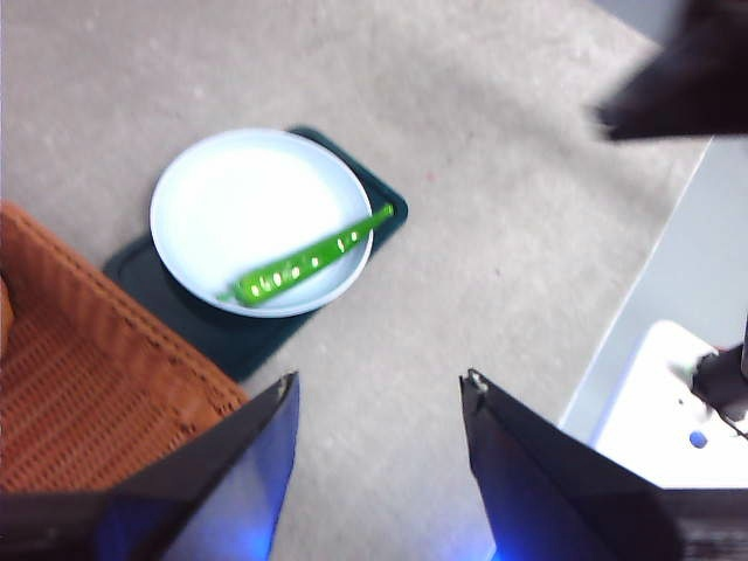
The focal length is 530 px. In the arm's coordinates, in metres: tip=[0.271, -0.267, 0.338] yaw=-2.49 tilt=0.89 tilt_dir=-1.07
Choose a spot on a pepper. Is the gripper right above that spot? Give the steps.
Pepper: at (310, 258)
Spot straight below the gripper: (311, 521)
Error right in the picture ≈ -0.017 m
Error up in the picture ≈ 0.224 m
Picture right, in the arm's axes = (cos(yaw), sin(yaw)) = (cos(-2.49), sin(-2.49)) = (-0.795, -0.606)
Picture up, in the arm's axes = (-sin(yaw), cos(yaw)) = (0.606, -0.795)
Move = error right × picture right + error up × picture up = -0.017 × (-0.795, -0.606) + 0.224 × (0.606, -0.795) = (0.149, -0.168) m
Goal = tip + move = (0.271, -0.267) + (0.149, -0.168) = (0.420, -0.435) m
Length of the move = √(0.149² + (-0.168)²) = 0.225 m
Lined up (within 0.02 m)? 0.225 ≥ 0.02, so no
